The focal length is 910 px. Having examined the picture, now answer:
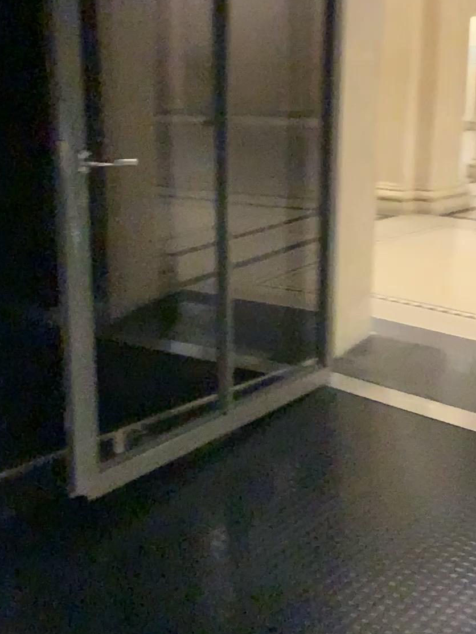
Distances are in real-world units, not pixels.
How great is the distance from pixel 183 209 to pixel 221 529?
42.6 inches

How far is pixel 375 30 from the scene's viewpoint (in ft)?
13.2

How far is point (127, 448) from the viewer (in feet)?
9.92

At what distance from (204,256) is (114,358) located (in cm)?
47

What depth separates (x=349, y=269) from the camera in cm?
427

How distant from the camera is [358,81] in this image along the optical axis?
402 centimetres

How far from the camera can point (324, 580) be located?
2501mm

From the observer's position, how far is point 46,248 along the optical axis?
9.26 feet

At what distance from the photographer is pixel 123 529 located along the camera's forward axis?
2.78 metres

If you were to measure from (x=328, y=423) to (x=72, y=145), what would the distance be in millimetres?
1437

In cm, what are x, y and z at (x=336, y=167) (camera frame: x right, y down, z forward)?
(44, -67, 403)

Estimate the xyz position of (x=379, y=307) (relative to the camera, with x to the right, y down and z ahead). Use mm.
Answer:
(763, -50, 4890)

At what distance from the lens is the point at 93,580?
8.32 ft

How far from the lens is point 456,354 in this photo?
4.15m

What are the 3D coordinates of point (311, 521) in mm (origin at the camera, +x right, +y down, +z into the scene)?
(223, 622, 2794)
